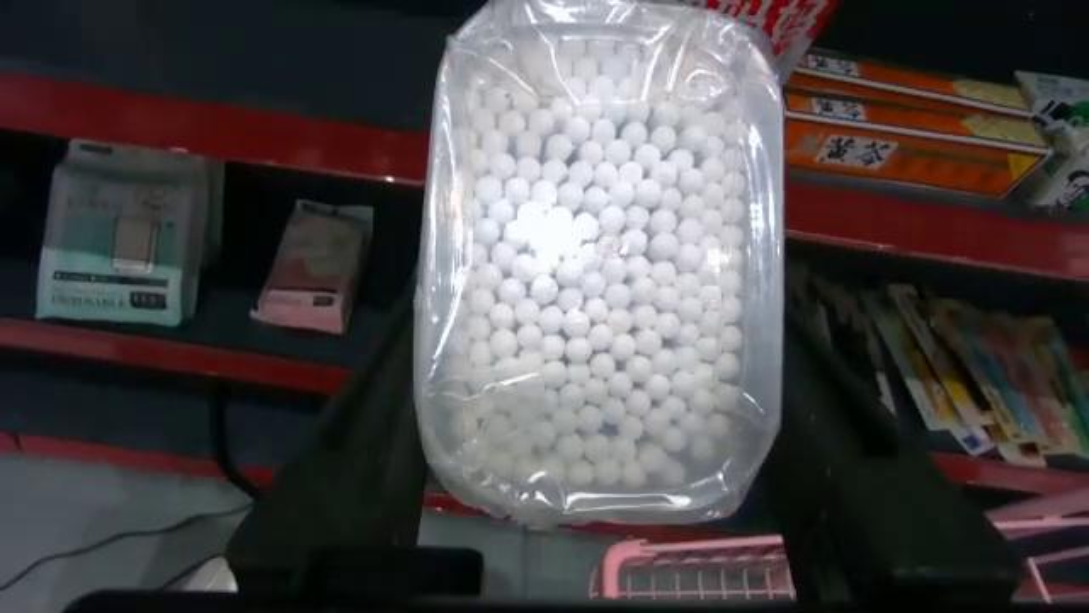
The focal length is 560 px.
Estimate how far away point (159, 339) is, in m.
0.739
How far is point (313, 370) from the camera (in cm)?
75.9
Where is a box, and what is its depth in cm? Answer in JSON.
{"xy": [897, 137], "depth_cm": 37.0}
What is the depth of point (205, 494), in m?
1.099
